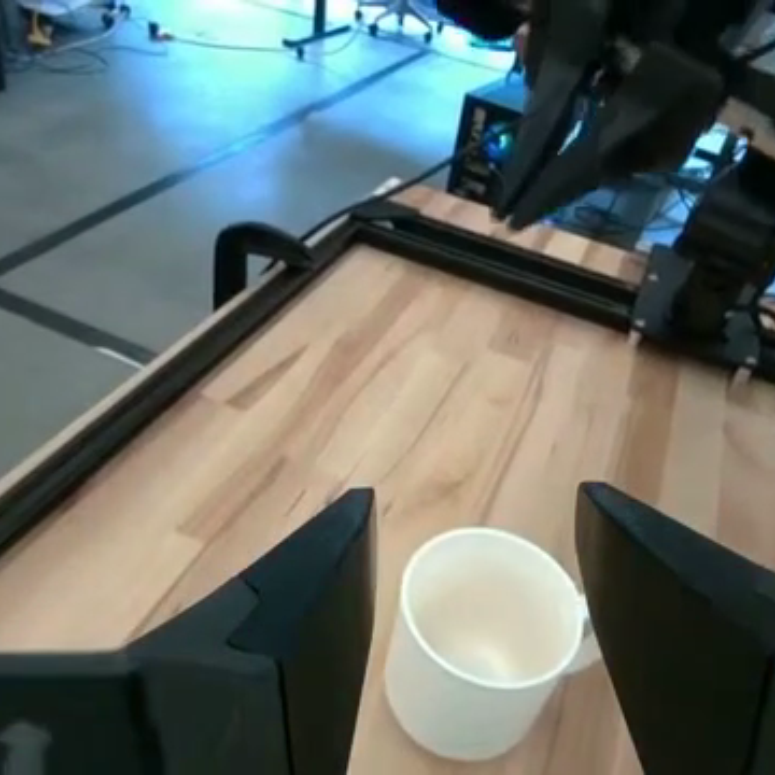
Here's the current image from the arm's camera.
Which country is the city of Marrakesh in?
Marrakesh is in Morocco.
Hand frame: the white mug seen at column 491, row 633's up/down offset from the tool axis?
20.5 cm down
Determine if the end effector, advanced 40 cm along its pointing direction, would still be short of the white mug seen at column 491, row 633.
No
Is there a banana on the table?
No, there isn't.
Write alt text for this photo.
A pale mug sits between two black gripper fingers on a table, with another robot arm in the background.
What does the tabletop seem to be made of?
The tabletop seems to be made of wood.
